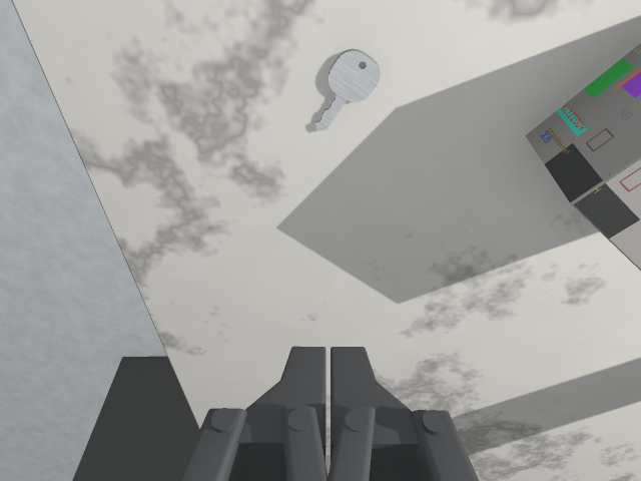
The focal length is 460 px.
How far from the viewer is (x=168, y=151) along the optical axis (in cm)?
28.5

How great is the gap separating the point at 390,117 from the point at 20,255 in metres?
1.64

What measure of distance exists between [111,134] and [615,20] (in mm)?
280

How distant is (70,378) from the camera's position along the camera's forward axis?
2.00 m

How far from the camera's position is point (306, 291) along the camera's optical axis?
363 mm

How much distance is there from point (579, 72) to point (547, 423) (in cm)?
38.3

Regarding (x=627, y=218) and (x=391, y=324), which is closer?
(x=627, y=218)

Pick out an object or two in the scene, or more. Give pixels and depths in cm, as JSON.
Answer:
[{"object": "key", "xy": [350, 82], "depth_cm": 25.2}]

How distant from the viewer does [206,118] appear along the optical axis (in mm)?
270

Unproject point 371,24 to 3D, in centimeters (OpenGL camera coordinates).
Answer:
(2.6, 10.9, -23.6)

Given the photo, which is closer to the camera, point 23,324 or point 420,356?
point 420,356

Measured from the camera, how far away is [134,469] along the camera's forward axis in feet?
5.06

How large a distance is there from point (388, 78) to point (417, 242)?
0.12 m

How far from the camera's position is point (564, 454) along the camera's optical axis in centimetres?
53.3

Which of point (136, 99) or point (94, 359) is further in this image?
point (94, 359)

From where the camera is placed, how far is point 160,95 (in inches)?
10.30

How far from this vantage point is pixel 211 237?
12.97 inches

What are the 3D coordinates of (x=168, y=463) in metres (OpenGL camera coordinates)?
(-0.507, -0.744, -1.553)
